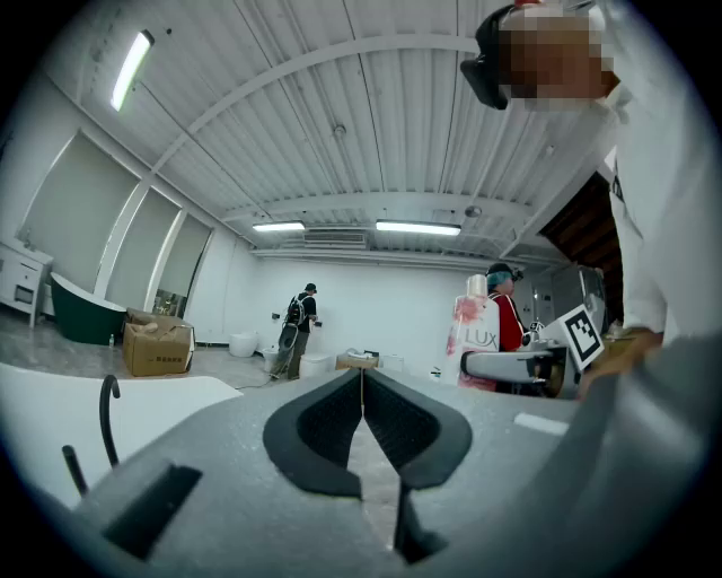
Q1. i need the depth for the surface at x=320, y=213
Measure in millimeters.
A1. 2867 mm

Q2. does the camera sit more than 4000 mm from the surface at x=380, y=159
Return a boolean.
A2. false

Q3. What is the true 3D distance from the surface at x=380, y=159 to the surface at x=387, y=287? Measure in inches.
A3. 95.8 in

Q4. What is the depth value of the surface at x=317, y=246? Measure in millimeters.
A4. 3569 mm

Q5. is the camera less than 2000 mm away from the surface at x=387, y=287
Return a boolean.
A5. false

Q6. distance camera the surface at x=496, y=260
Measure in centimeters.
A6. 287.1 cm

